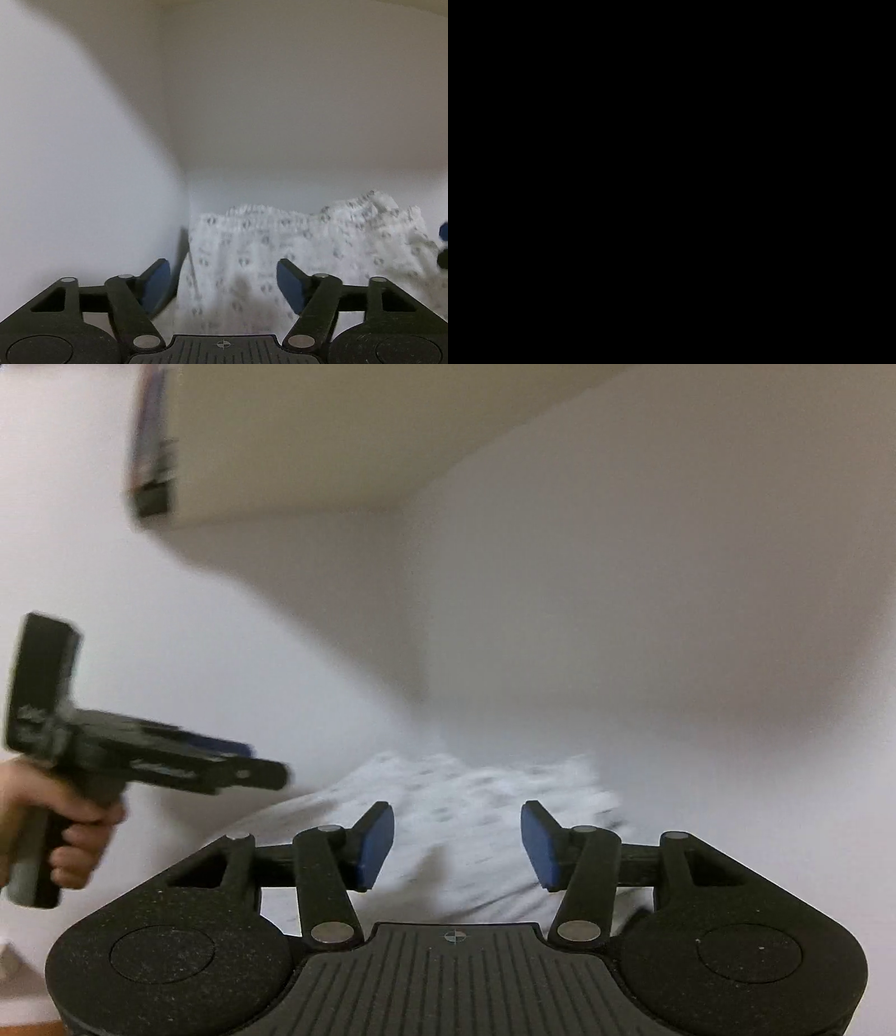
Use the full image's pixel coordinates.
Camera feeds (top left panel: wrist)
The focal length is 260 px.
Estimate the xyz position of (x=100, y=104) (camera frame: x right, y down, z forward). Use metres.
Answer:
(-0.107, -0.069, 0.207)

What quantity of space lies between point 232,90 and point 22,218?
10.33 inches

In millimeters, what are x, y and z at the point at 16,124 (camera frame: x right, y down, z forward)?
(-127, -38, 123)

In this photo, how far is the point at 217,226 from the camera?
255 millimetres

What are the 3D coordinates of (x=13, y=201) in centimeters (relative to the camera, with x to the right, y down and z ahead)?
(-12.5, 1.0, 12.1)

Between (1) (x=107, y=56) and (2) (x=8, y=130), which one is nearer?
(2) (x=8, y=130)

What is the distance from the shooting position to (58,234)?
157 millimetres

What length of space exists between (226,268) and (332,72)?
0.250 meters

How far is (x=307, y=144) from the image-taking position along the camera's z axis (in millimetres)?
316

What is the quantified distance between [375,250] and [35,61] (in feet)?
0.974

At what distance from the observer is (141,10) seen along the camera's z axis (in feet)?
0.820

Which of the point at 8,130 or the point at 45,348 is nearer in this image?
the point at 45,348

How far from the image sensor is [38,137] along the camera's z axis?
14.1cm

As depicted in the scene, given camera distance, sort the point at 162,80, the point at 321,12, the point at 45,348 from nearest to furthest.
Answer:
the point at 45,348, the point at 321,12, the point at 162,80

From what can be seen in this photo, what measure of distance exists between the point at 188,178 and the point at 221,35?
0.633ft

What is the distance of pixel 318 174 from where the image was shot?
0.326 meters

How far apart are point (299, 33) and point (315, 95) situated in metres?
0.079

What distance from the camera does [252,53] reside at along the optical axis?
0.290m

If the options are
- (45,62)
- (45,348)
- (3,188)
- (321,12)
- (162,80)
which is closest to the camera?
(45,348)

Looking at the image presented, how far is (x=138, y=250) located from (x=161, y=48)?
24.4 centimetres

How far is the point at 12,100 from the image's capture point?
11.6cm

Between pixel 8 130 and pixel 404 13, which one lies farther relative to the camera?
pixel 404 13

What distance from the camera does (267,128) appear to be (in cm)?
31.8
